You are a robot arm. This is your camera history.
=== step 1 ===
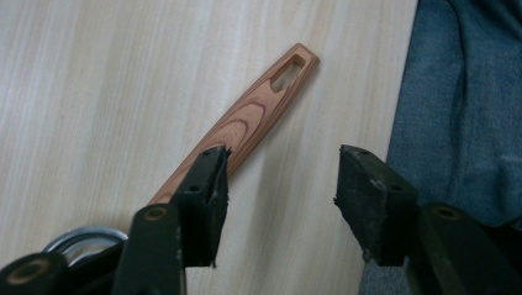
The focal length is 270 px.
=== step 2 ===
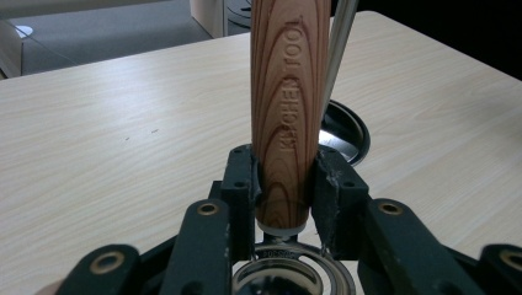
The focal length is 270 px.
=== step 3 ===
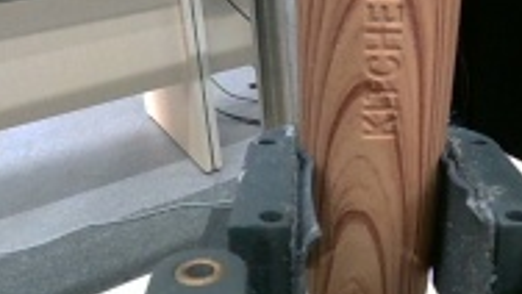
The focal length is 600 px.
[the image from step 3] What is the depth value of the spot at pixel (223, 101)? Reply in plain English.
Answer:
It's 2033 mm away.
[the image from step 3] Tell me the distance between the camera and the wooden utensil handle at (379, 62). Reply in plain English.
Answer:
It's about 86 mm away.
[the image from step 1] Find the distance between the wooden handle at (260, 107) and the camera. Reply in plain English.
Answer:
138 mm, roughly.
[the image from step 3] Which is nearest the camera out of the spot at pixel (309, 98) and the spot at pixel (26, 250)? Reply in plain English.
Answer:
The spot at pixel (309, 98) sits closer.
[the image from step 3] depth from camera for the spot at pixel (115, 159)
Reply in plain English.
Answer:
Estimated at 1775 mm.
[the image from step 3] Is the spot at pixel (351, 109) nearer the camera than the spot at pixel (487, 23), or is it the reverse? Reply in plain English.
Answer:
The nearer one is the spot at pixel (351, 109).
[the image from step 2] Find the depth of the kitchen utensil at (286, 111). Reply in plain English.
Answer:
Somewhere near 88 mm.
